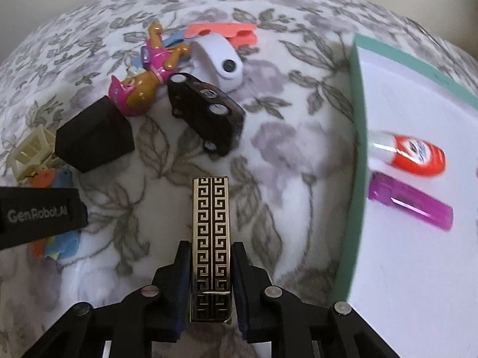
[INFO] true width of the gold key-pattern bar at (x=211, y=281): 1.8cm
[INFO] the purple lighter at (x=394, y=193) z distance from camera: 10.8cm
